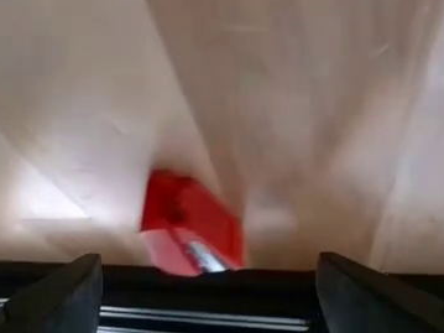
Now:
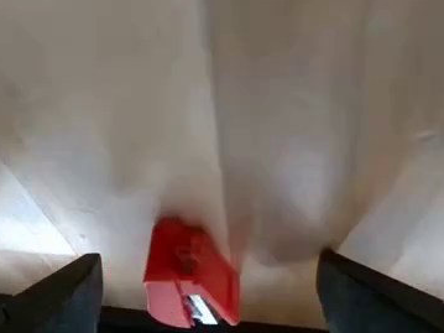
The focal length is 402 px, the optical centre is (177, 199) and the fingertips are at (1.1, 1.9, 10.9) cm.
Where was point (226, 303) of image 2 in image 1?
[228, 249]
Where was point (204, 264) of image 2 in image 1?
[198, 211]
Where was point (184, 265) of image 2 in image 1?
[180, 215]
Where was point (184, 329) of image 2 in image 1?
[193, 278]
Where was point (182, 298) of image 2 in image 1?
[182, 247]
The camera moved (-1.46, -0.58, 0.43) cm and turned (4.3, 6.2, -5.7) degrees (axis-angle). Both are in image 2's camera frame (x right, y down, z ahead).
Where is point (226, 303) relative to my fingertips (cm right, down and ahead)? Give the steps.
Same point in image 1: (228, 249)
Lens distortion: small
Without the rotation = (228, 249) rotated by (-4.3, -6.2, 5.7) degrees = (178, 282)
Shift in x = 178 - 226 = -48 px
Pixels from centre = 178 - 177 = 1 px
Depth = (focal length * move right - pixels from centre * move ahead) / shift = (402 * (-1.46) - 1 * 0.43) / (-48) = (-586.92 - 0.43) / (-48) = -587.35 / (-48) = 12.2 cm
Right of the camera = (x - centre x) * depth / focal length = (226 - 177) * 12.2 / 402 = 1.5 cm
Down from the camera = (y - centre y) * depth / focal length = (303 - 199) * 12.2 / 402 = 3.2 cm
From the fingertips = (right, down, depth) - fingertips = (1.5, 3.2, 12.2) - (1.1, 1.9, 10.9) = (0.4, 1.3, 1.3) cm
Is that point where the fingertips would close? maybe
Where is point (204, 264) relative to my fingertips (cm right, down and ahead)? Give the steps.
Same point in image 1: (198, 211)
Lens distortion: small
Without the rotation = (198, 211) rotated by (-4.3, -6.2, 5.7) degrees = (152, 241)
Shift in x = 152 - 204 = -52 px
Pixels from centre = 152 - 177 = -25 px
Depth = (focal length * move right - pixels from centre * move ahead) / shift = (402 * (-1.46) - (-25) * 0.43) / (-52) = (-586.92 - (-10.75)) / (-52) = -576.17 / (-52) = 11.1 cm
Right of the camera = (x - centre x) * depth / focal length = (204 - 177) * 11.1 / 402 = 0.7 cm
Down from the camera = (y - centre y) * depth / focal length = (264 - 199) * 11.1 / 402 = 1.8 cm
From the fingertips = (right, down, depth) - fingertips = (0.7, 1.8, 11.1) - (1.1, 1.9, 10.9) = (-0.4, -0.1, 0.2) cm
Is that point where the fingertips would close? yes
